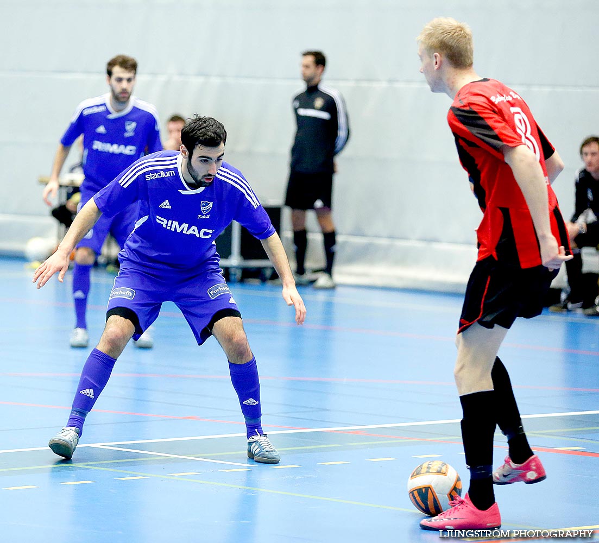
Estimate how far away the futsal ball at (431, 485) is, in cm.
927.3
